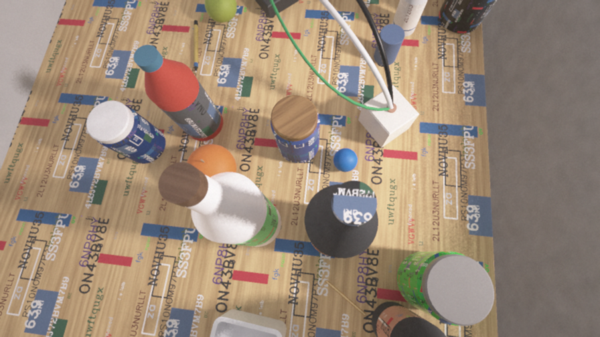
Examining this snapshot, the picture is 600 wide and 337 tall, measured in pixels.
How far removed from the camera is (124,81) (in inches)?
23.24

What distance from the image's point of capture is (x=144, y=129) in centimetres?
47.8

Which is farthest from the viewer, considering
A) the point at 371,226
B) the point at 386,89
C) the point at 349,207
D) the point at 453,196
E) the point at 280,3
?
the point at 280,3

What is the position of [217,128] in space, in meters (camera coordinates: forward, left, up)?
(0.538, 0.145, 0.070)

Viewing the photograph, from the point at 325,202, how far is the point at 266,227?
4.84 inches

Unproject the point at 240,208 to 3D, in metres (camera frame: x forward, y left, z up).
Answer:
(0.290, 0.057, -0.038)

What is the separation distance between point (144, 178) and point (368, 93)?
42.7 centimetres

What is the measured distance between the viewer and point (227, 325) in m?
0.461

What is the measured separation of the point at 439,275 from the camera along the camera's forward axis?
35.5 cm

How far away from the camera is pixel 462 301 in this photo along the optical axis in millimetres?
346

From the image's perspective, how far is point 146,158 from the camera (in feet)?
1.699

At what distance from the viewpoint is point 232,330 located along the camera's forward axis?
1.505 ft

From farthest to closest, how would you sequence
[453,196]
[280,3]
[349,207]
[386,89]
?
[280,3], [453,196], [386,89], [349,207]

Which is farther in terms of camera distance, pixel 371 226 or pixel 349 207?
pixel 371 226

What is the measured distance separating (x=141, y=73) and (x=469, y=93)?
617mm

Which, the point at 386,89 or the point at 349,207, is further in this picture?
the point at 386,89

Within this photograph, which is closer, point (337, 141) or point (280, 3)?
point (337, 141)

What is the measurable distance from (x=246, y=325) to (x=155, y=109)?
16.15 inches

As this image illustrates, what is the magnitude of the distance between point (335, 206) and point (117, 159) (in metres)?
0.494

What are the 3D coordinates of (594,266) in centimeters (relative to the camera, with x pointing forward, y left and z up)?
(68.4, -66.2, -22.1)

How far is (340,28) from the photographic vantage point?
1.958 feet

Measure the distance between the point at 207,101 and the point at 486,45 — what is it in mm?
1289

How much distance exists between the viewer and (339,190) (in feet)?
0.676
